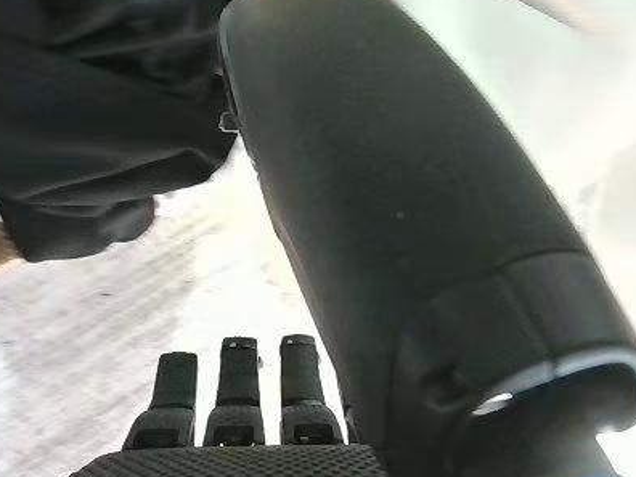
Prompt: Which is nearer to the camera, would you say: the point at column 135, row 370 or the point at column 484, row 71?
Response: point at column 484, row 71

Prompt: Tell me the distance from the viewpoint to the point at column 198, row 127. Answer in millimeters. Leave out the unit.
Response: 492

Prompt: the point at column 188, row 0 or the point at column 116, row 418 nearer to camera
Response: point at column 188, row 0

